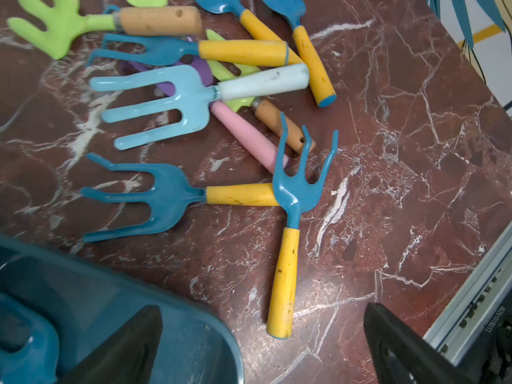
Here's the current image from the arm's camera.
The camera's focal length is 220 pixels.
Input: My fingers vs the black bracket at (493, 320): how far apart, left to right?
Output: Right 30.9 centimetres
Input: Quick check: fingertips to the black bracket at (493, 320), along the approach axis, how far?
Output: 12.0 centimetres
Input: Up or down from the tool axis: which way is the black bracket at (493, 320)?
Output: Down
